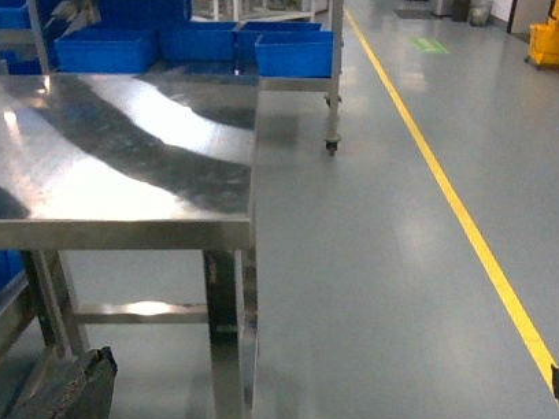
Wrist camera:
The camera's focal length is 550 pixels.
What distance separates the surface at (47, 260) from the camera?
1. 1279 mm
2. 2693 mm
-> 1
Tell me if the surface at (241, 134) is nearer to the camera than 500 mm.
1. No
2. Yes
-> 1
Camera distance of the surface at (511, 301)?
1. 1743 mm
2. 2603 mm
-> 1
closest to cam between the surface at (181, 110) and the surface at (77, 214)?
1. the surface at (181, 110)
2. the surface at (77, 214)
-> 2
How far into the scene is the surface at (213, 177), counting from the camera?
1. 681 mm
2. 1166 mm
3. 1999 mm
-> 1
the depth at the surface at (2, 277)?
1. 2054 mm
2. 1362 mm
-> 2
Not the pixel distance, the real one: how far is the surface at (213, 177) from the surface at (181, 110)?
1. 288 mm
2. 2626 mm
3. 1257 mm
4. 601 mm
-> 1
